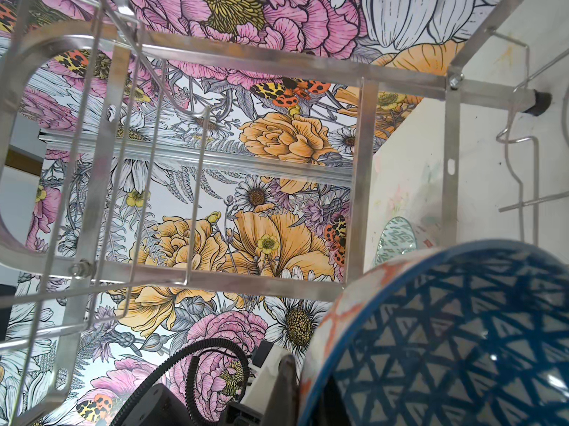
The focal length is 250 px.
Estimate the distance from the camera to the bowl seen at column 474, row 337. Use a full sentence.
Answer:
The bowl seen at column 474, row 337 appears at a camera distance of 108 mm.
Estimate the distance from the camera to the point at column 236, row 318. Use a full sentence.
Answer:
The point at column 236, row 318 appears at a camera distance of 741 mm.
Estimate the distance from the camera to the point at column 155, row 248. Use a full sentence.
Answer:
The point at column 155, row 248 appears at a camera distance of 772 mm.
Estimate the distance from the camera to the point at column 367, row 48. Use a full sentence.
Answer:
The point at column 367, row 48 appears at a camera distance of 354 mm.
